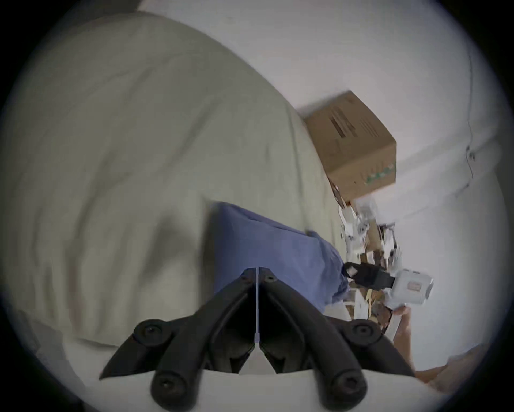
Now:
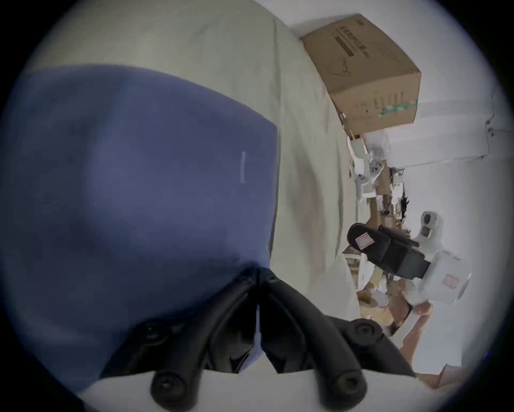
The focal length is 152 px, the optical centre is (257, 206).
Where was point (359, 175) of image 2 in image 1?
[348, 236]
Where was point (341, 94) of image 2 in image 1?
[335, 172]
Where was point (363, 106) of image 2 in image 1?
[352, 179]
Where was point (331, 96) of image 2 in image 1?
[327, 175]
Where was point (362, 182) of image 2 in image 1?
[351, 241]
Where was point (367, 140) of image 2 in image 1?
[357, 205]
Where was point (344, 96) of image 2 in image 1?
[337, 173]
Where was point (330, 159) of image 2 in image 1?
[325, 227]
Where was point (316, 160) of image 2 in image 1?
[317, 229]
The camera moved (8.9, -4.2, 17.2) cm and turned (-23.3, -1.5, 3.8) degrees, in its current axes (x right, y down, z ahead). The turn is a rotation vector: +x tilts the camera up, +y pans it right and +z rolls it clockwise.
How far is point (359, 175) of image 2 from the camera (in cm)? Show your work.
Same point in image 1: (348, 236)
Lens distortion: too large to triangulate
Estimated depth ~ 52.4 cm
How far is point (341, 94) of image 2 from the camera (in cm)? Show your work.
Same point in image 1: (335, 172)
Lens distortion: too large to triangulate
Estimated depth ~ 49.2 cm
